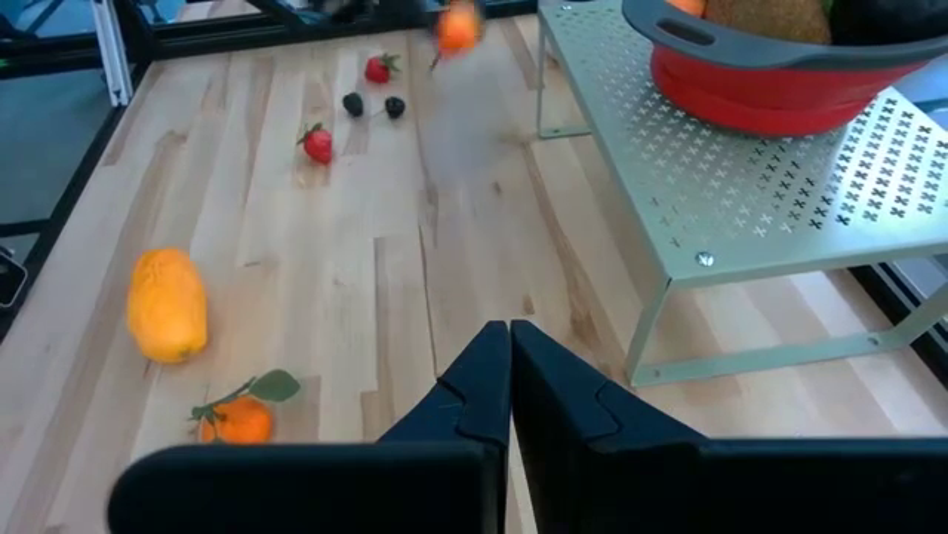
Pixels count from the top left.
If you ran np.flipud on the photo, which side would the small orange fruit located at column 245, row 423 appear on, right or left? left
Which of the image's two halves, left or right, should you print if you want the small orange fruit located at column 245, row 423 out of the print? right
